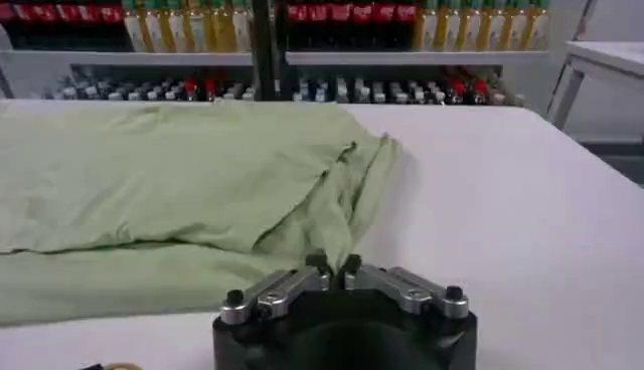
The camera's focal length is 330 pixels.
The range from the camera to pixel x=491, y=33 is 1.074 m.
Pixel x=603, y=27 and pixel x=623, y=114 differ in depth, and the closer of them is pixel x=603, y=27.
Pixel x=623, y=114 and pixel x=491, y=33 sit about 1.483 m from each other.
